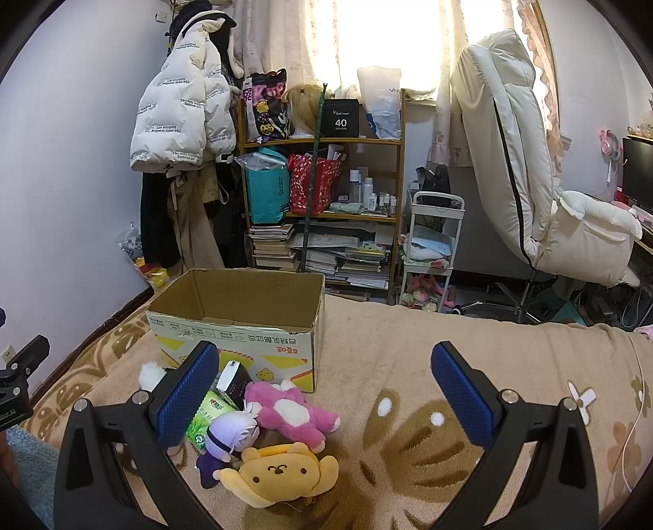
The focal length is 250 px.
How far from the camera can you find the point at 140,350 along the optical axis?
363 mm

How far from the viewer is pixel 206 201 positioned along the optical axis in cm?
105.0

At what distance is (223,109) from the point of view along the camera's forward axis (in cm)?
79.1

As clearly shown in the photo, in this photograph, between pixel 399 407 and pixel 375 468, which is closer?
pixel 375 468

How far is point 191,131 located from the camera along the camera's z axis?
0.694m

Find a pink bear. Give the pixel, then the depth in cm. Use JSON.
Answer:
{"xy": [292, 414], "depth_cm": 25.5}

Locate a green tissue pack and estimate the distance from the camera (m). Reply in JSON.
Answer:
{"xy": [208, 412], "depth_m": 0.257}

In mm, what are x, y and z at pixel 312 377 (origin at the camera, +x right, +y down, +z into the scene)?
(-17, 137, 305)

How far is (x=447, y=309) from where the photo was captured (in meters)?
1.109

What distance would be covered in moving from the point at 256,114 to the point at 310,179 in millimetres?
374

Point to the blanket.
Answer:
[469,359]

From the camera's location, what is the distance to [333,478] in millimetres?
197

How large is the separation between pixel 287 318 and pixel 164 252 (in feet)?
2.941

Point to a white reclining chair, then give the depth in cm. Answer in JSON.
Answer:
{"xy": [531, 184], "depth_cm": 49.3}

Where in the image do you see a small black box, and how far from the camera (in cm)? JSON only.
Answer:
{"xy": [233, 379], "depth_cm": 26.9}

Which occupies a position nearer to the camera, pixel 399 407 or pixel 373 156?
pixel 399 407

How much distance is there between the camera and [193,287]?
416 mm

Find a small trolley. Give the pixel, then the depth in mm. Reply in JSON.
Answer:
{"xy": [433, 249], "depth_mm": 902}

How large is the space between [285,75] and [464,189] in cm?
100.3

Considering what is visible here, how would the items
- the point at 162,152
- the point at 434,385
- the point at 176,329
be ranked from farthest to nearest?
the point at 162,152 → the point at 434,385 → the point at 176,329

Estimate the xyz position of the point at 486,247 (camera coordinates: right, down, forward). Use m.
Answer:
(0.905, -0.133, 1.203)

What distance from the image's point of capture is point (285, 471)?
182 millimetres

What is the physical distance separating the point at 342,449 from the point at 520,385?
0.305 m
